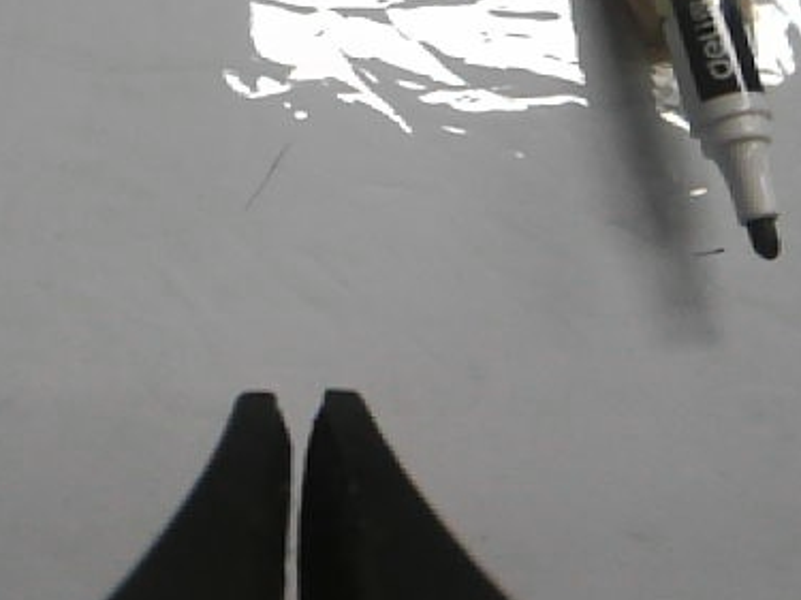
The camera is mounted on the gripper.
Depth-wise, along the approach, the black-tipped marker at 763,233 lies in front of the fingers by 8.1 cm.
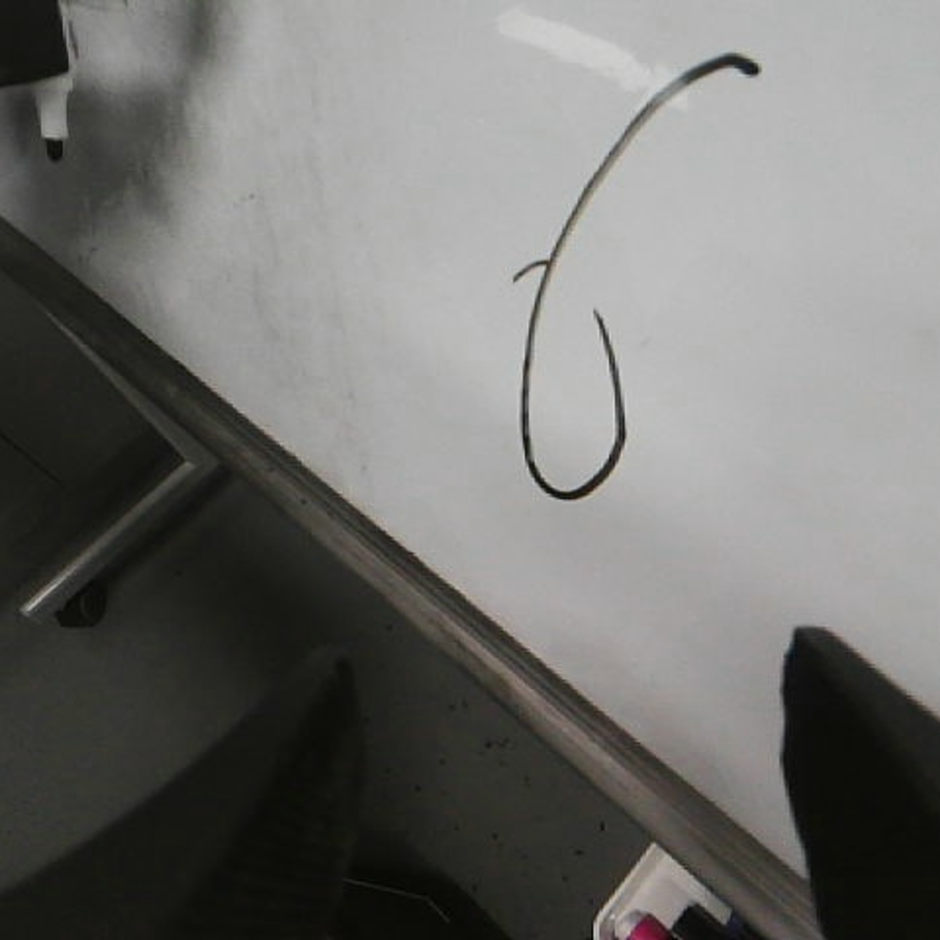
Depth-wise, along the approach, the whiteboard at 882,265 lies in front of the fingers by 9.5 cm.
